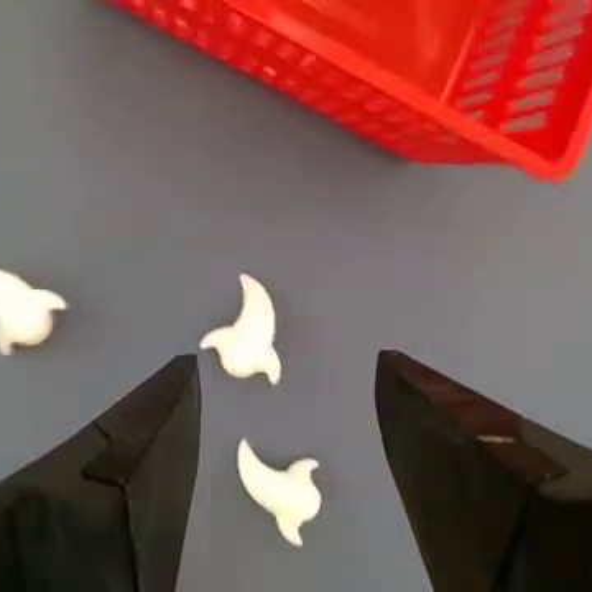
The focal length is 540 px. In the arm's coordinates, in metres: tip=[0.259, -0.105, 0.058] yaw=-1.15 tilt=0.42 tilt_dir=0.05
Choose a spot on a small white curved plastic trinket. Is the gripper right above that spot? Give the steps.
Small white curved plastic trinket: at (249, 359)
Going straight down, the gripper lands at: (234, 360)
Gap right in the picture: about 0.006 m
Gap up in the picture: about 0.001 m
Picture right, in the arm's axes = (cos(yaw), sin(yaw)) = (cos(-1.15), sin(-1.15)) = (0.408, -0.913)
Picture up, in the arm's axes = (-sin(yaw), cos(yaw)) = (0.913, 0.408)
Move = gap right * picture right + gap up * picture up = 0.006 * (0.408, -0.913) + 0.001 * (0.913, 0.408) = (0.003, -0.005) m
New position = tip + move = (0.259, -0.105) + (0.003, -0.005) = (0.262, -0.110) m
Distance to move = sqrt(0.003^2 + (-0.005)^2) = 0.006 m
Lined up (within 0.02 m)? 0.006 < 0.02, so yes
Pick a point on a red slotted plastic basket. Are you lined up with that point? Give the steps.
Red slotted plastic basket: at (464, 81)
Going straight down, the gripper lands at: (234, 360)
Gap right in the picture: about 0.078 m
Gap up in the picture: about 0.094 m
Picture right, in the arm's axes = (cos(yaw), sin(yaw)) = (cos(-1.15), sin(-1.15)) = (0.408, -0.913)
Picture up, in the arm's axes = (-sin(yaw), cos(yaw)) = (0.913, 0.408)
Move = gap right * picture right + gap up * picture up = 0.078 * (0.408, -0.913) + 0.094 * (0.913, 0.408) = (0.118, -0.033) m
New position = tip + move = (0.259, -0.105) + (0.118, -0.033) = (0.377, -0.138) m
Distance to move = sqrt(0.118^2 + (-0.033)^2) = 0.123 m
Lined up (within 0.02 m)? 0.123 >= 0.02, so no
